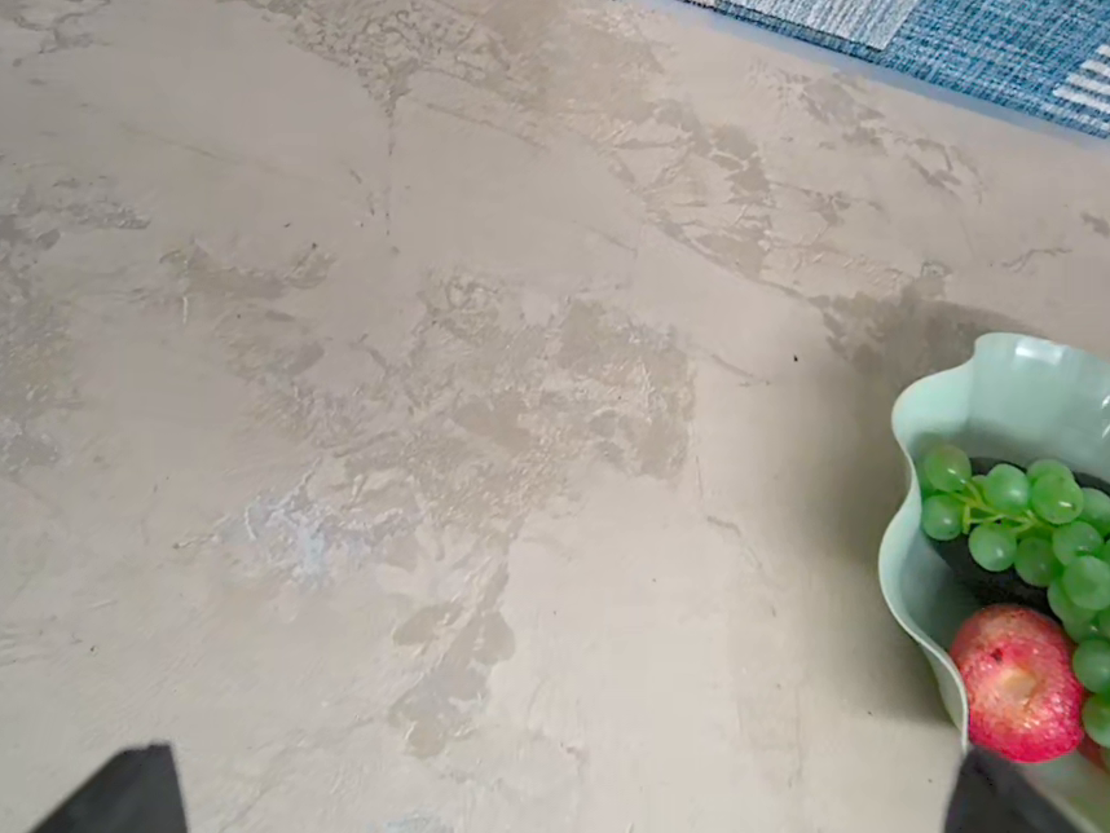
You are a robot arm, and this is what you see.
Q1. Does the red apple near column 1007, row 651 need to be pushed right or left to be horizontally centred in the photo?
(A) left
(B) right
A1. (A)

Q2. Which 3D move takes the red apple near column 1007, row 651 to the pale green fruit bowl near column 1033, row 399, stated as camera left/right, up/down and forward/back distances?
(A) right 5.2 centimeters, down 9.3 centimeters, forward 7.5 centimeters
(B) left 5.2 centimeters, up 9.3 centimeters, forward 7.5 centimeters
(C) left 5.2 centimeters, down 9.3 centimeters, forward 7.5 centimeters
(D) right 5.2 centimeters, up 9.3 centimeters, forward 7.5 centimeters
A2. (D)

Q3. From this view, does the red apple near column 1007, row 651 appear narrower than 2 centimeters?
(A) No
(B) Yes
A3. (A)

